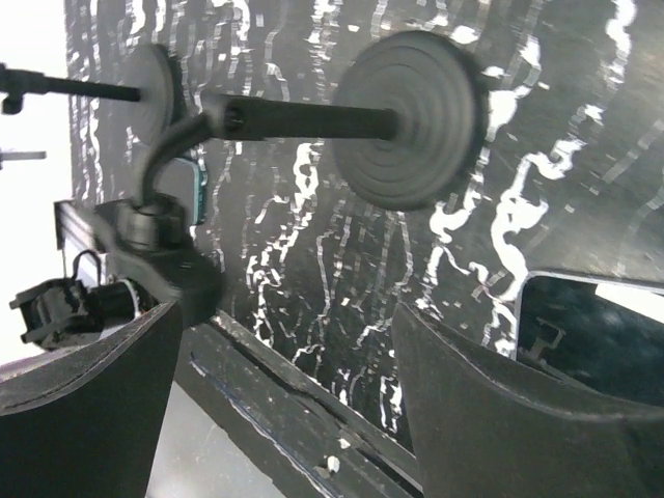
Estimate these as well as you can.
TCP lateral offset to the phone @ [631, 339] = right by 6.8 inches
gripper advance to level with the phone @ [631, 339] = 1.2 inches
